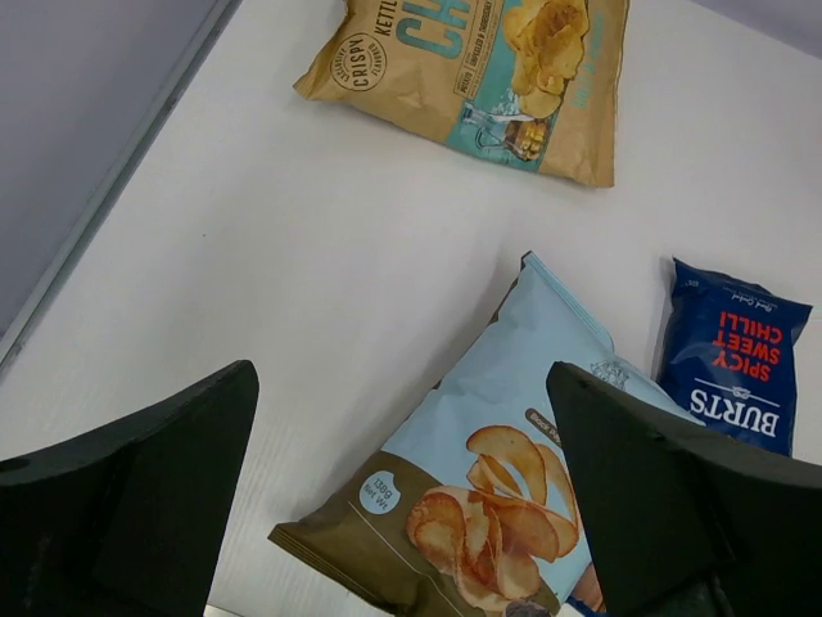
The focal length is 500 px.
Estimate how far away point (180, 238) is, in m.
0.393
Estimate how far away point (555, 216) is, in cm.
45.0
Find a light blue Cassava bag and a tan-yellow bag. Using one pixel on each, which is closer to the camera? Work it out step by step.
Light blue Cassava bag: pixel (514, 476), depth ≈ 31.2 cm
Tan-yellow bag: pixel (480, 71), depth ≈ 41.1 cm
Depths: 31.2 < 41.1
Closer: light blue Cassava bag
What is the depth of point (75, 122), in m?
0.375
